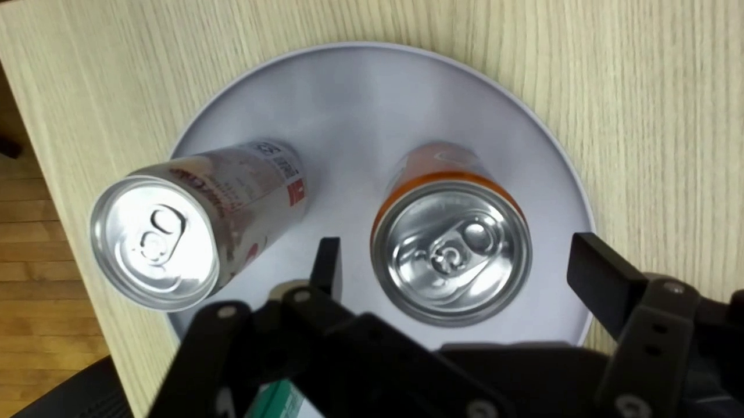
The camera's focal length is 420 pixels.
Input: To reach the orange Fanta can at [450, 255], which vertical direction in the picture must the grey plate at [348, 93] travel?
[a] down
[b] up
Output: a
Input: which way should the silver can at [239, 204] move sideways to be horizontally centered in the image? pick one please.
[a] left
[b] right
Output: b
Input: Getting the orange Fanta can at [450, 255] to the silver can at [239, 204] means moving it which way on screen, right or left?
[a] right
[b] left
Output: b
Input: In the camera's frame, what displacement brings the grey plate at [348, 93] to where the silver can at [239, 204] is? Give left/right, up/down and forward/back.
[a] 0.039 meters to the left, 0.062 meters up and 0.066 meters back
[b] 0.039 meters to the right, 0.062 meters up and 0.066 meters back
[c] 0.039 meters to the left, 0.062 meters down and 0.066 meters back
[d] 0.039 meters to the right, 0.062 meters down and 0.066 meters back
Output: c
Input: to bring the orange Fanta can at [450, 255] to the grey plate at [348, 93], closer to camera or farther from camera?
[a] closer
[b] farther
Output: b
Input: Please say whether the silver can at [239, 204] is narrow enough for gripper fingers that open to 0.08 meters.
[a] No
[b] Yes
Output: b
